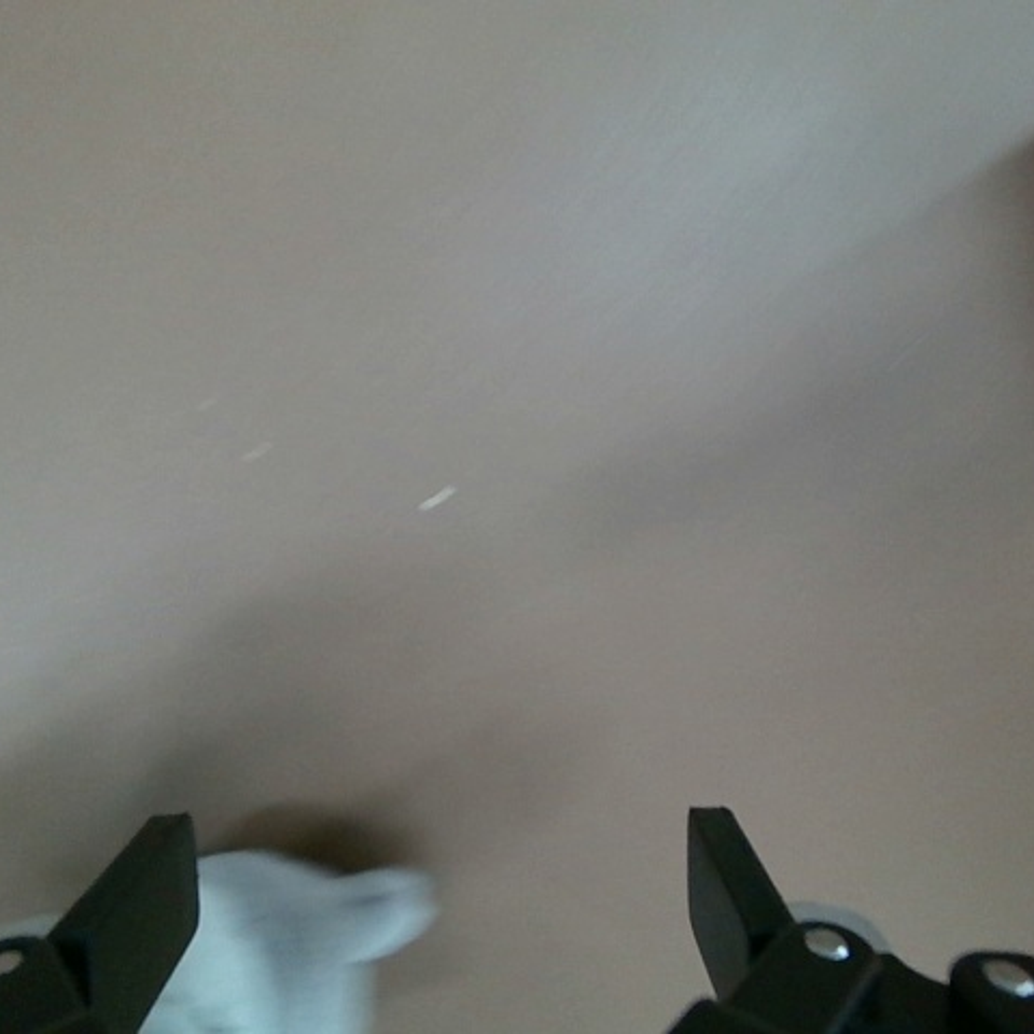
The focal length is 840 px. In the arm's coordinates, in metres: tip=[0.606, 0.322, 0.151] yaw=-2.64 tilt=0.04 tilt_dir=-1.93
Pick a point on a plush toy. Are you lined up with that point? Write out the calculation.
Plush toy: at (231, 981)
Where the gripper would land: (453, 642)
Gap right in the picture ≈ -0.074 m
Gap up in the picture ≈ -0.099 m
Picture right, in the arm's axes = (cos(yaw), sin(yaw)) = (cos(-2.64), sin(-2.64)) = (-0.877, -0.481)
Picture up, in the arm's axes = (-sin(yaw), cos(yaw)) = (0.481, -0.877)
Move = gap right × picture right + gap up × picture up = -0.074 × (-0.877, -0.481) + (-0.099) × (0.481, -0.877) = (0.017, 0.122) m
Goal = tip + move = (0.606, 0.322) + (0.017, 0.122) = (0.623, 0.444) m
Length of the move = √(0.017² + 0.122²) = 0.123 m
Lined up (within 0.02 m)? 0.123 ≥ 0.02, so no
